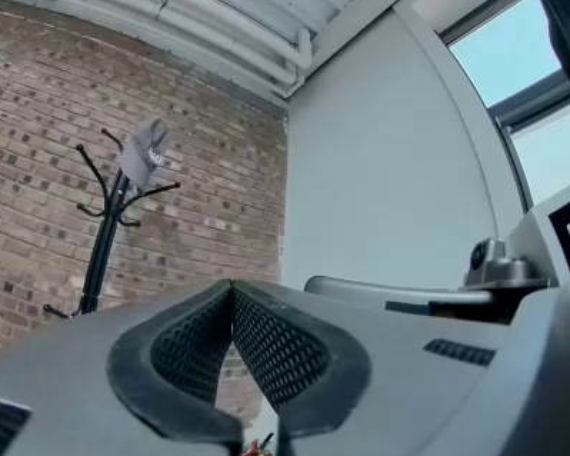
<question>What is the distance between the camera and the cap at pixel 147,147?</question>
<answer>47.6 cm</answer>
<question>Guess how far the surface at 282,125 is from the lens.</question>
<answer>158.5 cm</answer>
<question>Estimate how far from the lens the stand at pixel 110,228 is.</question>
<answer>53.0 cm</answer>
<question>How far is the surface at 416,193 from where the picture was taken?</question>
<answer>92.3 cm</answer>
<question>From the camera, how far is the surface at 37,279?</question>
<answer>51.3 cm</answer>
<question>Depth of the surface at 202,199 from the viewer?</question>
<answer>105.7 cm</answer>
